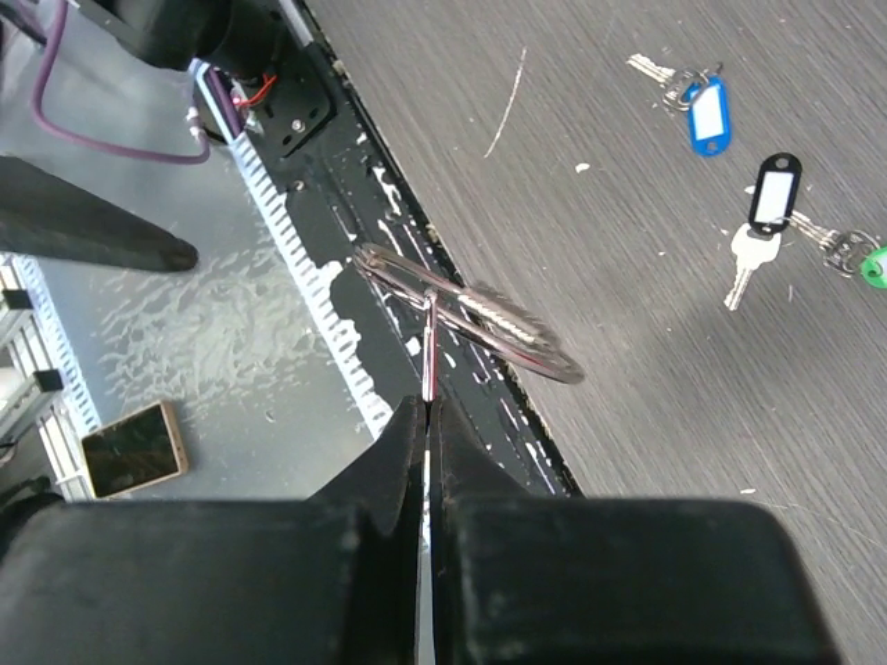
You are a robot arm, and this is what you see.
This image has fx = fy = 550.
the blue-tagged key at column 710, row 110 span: 4.1cm
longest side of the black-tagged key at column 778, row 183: 4.9cm
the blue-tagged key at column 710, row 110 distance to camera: 33.0cm
